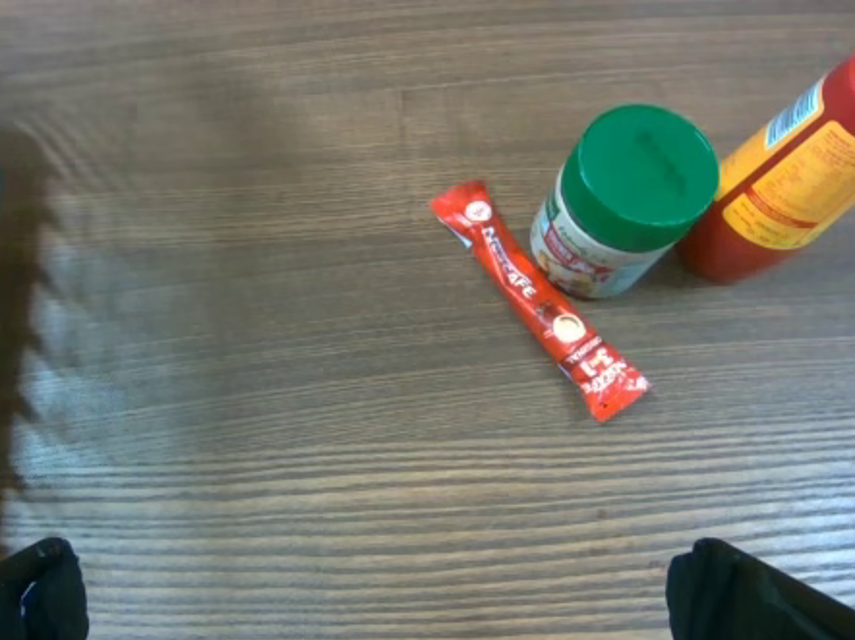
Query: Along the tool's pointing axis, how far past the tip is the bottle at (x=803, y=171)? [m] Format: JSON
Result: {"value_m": 0.215}
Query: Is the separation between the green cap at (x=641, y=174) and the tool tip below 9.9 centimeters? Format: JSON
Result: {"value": false}
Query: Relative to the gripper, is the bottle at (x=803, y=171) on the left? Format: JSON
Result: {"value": false}
